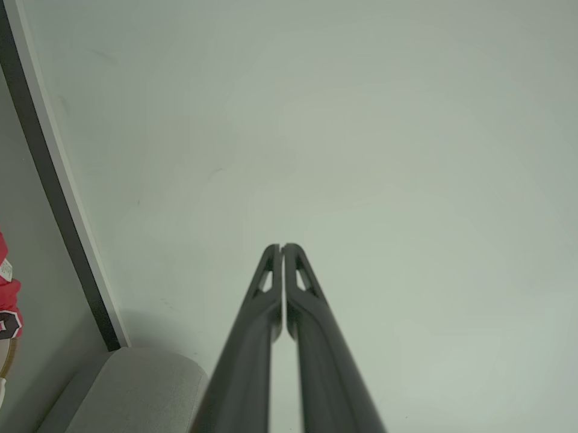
the point at (x=79, y=201) camera range (centimeters) = 61
the point at (x=480, y=365) depth estimate (centimeters) = 88
range the point at (x=480, y=365) to the point at (x=31, y=208) (centimeters) = 125
camera-to-point at (x=277, y=137) distance (centimeters) = 57
larger camera distance the point at (x=142, y=39) or the point at (x=391, y=136) = point at (x=391, y=136)
closer to viewer the point at (x=157, y=29) vs the point at (x=31, y=208) = point at (x=157, y=29)
